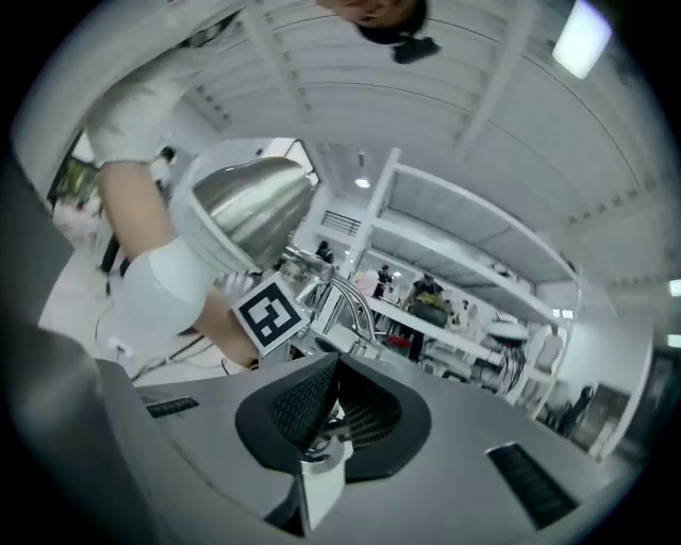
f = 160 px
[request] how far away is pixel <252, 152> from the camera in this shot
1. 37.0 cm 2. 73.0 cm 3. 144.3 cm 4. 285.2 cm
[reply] 4
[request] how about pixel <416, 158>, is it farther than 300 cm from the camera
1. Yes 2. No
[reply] 2
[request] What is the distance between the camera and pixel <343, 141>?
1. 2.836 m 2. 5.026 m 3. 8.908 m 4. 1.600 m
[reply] 4
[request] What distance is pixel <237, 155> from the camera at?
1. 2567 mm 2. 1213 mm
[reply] 1
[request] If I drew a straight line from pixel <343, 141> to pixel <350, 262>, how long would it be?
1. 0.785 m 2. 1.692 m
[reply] 2
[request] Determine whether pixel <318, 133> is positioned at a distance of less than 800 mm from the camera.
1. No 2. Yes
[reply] 1
